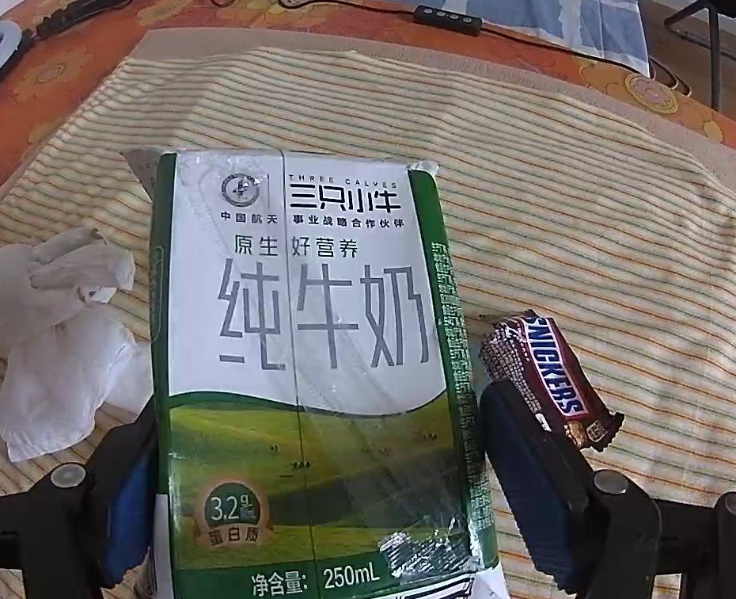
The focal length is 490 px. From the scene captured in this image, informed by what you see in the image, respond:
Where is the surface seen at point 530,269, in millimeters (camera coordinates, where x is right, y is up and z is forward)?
(90, 15, 257)

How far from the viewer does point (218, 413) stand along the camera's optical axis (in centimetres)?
9.3

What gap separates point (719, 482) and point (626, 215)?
0.566 ft

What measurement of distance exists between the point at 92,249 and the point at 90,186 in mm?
115

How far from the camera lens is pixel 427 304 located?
0.371 ft

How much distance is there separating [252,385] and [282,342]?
11 millimetres

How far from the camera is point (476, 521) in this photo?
99mm

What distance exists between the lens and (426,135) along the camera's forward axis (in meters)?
0.306

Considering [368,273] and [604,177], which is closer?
[368,273]

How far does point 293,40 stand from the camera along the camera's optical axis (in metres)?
0.371

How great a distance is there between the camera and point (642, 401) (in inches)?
8.68

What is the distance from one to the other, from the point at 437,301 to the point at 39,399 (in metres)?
0.195

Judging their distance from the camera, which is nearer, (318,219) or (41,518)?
(41,518)

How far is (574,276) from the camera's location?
10.03 inches

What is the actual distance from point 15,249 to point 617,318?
1.044ft

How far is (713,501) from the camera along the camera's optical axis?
0.622 feet

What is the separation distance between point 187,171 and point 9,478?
8.28 inches

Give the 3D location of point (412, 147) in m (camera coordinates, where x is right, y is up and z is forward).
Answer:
(0.029, 0.096, 0.300)

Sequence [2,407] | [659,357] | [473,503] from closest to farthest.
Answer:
[473,503], [2,407], [659,357]

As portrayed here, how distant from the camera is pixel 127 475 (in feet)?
0.250

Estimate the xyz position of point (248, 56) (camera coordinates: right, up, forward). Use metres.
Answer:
(-0.095, 0.194, 0.348)

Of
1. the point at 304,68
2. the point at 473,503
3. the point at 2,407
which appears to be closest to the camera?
the point at 473,503

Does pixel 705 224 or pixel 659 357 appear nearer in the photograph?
pixel 659 357
